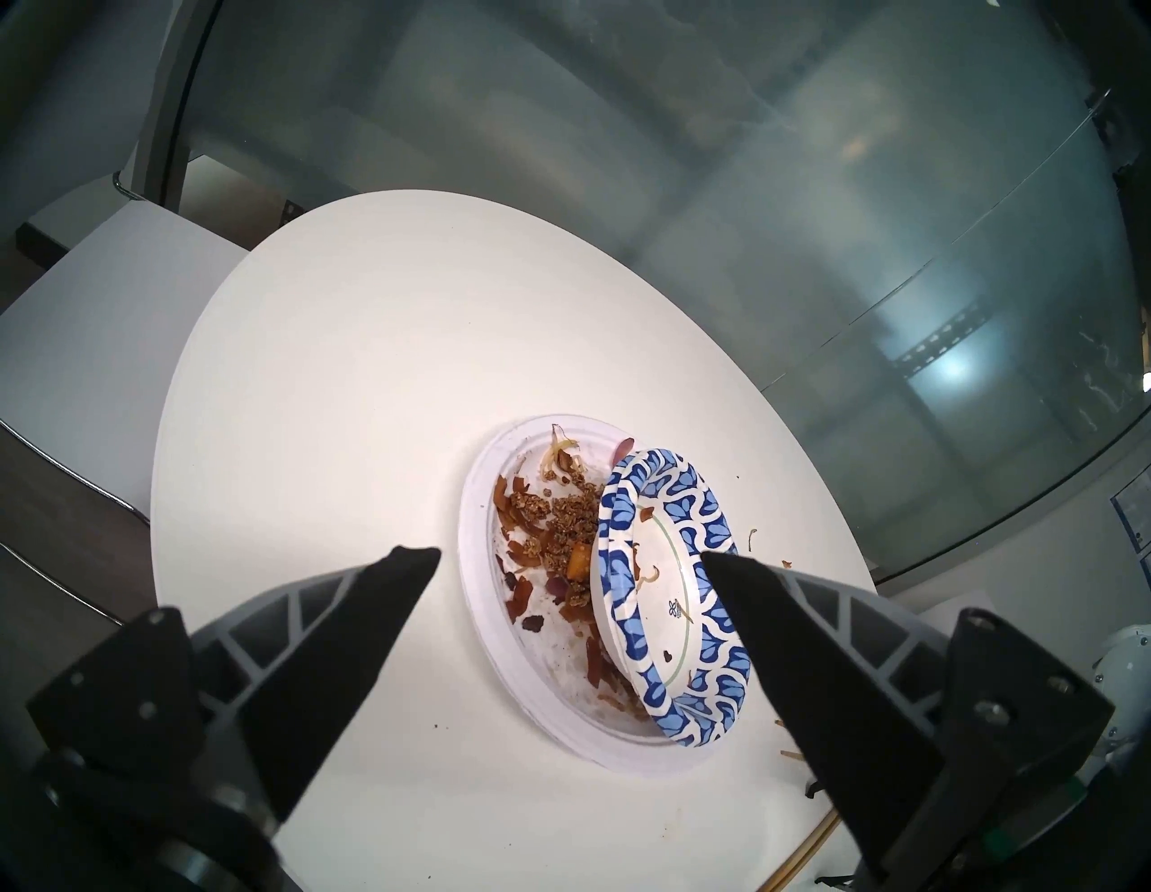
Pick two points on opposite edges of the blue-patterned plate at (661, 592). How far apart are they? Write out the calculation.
True size ≈ 16.4 cm
Edges: (649, 450), (683, 745)
Size in the image = √((683 - 649)² + (745 - 450)²) = 297 px
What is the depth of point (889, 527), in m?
1.46
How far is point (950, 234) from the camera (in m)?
0.74
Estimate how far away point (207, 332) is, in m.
0.22
